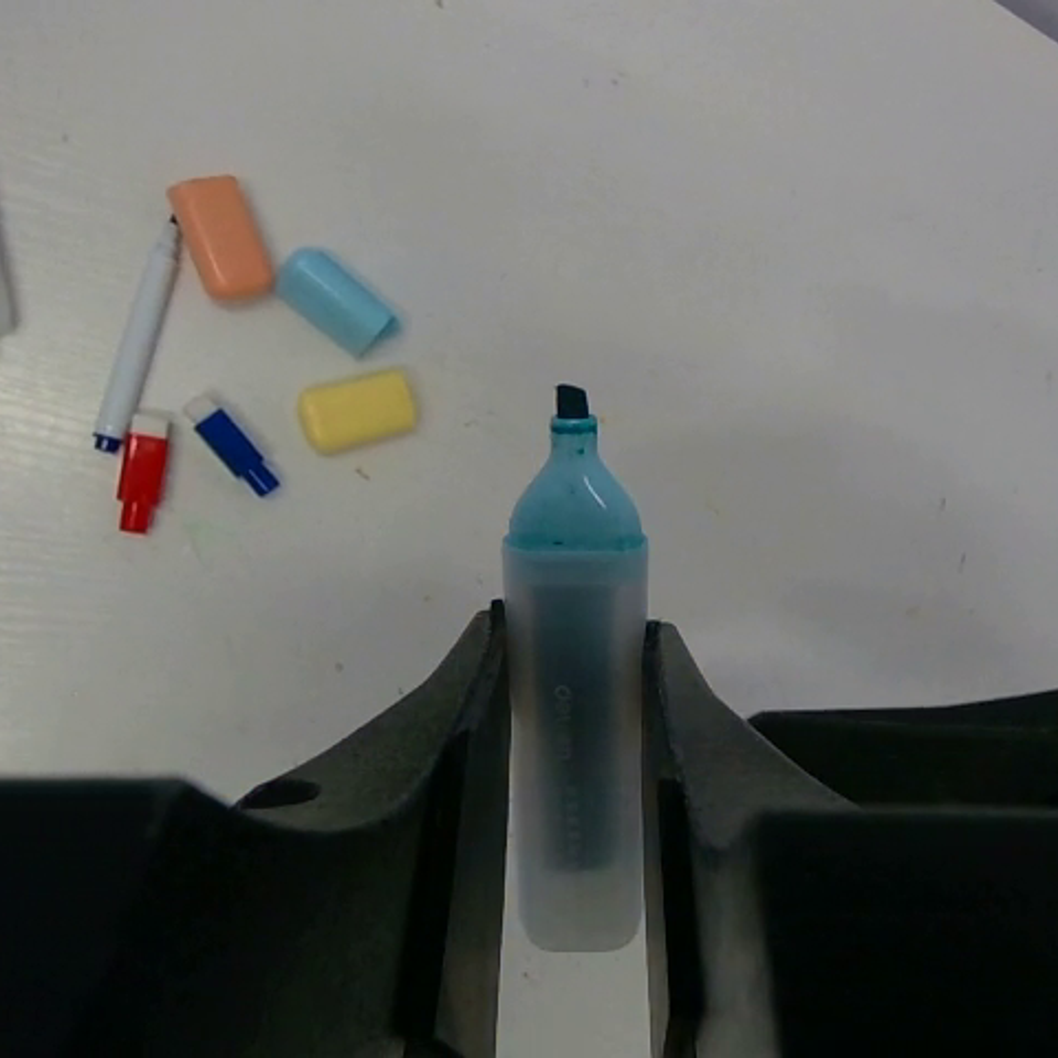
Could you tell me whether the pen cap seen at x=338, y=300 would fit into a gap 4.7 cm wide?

yes

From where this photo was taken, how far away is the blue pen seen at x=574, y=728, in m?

~0.096 m

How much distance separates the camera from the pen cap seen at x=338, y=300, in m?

~0.315 m

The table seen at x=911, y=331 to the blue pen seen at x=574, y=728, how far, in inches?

~17.0 in

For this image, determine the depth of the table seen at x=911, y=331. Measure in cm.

~47.1 cm

